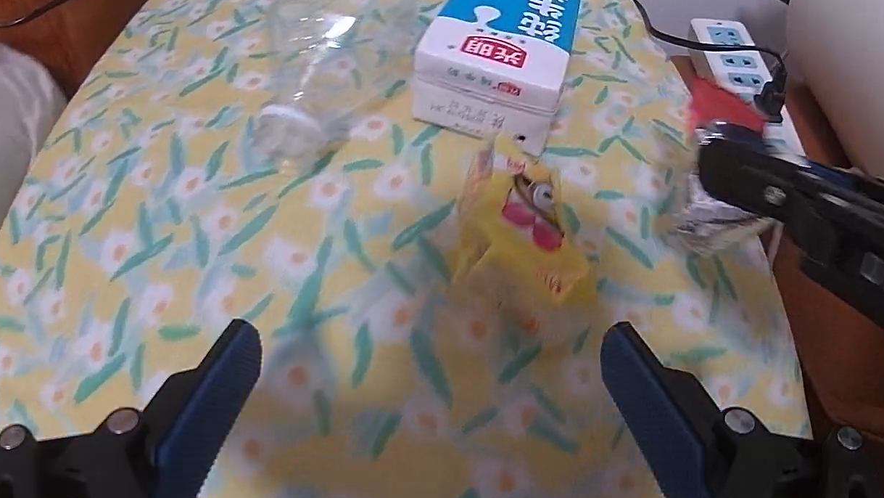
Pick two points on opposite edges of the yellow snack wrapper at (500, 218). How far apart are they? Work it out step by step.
Physical size ≈ 7.0 cm
Edges: (478, 155), (543, 335)
Size in pixels = √((543 − 478)² + (335 − 155)²) = 191 px
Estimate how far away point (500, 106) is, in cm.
18.1
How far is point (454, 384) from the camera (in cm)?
14.0
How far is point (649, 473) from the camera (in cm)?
12.1
